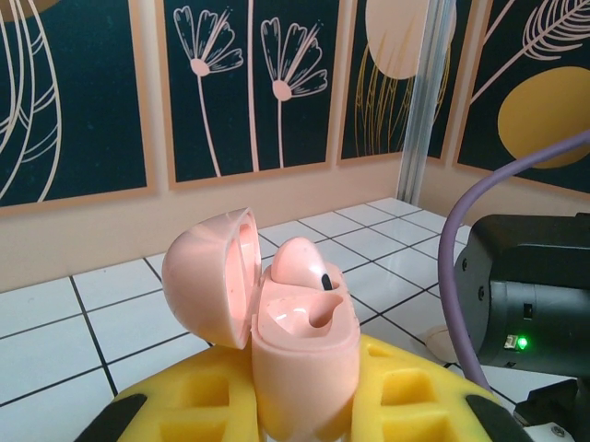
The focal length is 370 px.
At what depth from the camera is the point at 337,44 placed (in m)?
0.654

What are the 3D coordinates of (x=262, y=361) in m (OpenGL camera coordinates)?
(-0.005, -0.024, -0.063)

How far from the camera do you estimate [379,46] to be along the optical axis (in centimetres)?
71.9

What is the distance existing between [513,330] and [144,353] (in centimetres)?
34.9

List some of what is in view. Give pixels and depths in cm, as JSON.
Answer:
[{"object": "charging case", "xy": [305, 355], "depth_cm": 5.9}, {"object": "lid", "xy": [210, 285], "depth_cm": 6.1}]

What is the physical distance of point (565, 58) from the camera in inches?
24.92

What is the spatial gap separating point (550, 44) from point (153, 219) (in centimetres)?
74.8

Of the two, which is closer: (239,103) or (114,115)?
(114,115)

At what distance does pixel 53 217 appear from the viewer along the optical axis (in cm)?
46.9

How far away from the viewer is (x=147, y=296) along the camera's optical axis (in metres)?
0.469

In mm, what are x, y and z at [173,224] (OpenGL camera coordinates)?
(-189, -2, -576)

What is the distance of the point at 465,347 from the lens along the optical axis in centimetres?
15.6

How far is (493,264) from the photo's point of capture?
0.152 meters

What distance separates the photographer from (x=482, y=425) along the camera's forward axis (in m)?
0.056

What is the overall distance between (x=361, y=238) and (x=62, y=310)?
0.477m

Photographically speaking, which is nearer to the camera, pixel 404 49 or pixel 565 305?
pixel 565 305

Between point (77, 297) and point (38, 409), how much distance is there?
0.170m
